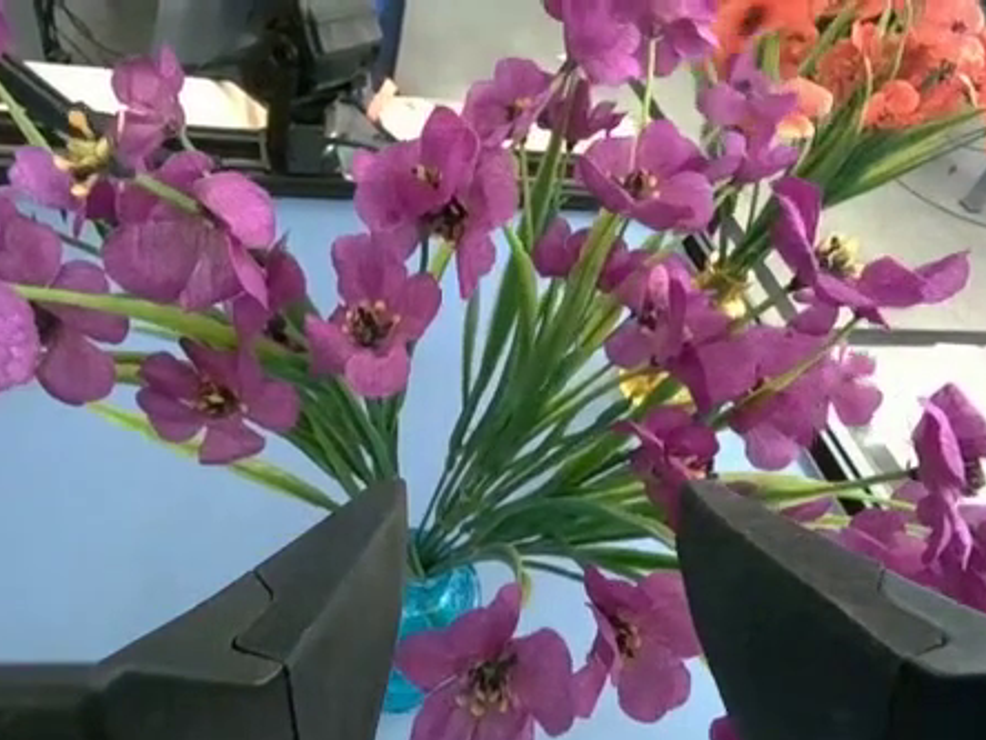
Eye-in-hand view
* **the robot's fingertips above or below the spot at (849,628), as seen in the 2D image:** Above.
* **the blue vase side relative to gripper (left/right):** Left.
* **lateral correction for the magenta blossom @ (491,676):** Left.
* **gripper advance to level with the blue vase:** 167 millimetres.
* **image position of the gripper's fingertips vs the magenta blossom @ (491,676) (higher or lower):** Higher.
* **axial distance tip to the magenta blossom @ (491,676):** 10 millimetres.
